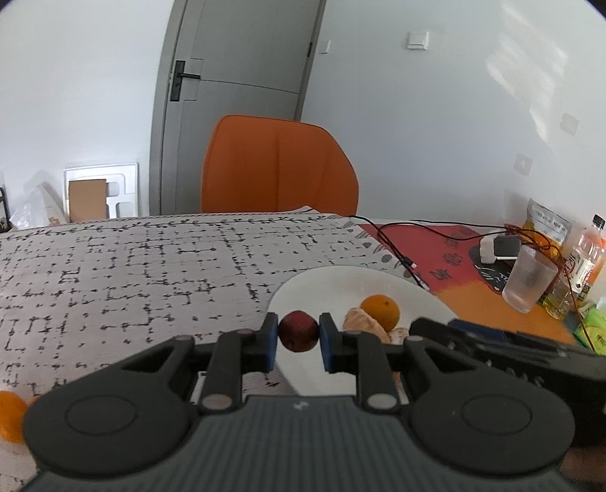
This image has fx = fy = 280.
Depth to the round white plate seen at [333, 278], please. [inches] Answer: 11.8 inches
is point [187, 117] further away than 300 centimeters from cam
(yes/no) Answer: No
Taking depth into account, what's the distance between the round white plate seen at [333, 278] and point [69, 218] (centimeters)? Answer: 163.1 centimeters
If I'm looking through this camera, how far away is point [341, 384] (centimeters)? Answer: 21.3 centimeters
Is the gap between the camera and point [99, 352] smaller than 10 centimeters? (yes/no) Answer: No
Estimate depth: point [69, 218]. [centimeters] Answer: 119.2 centimeters
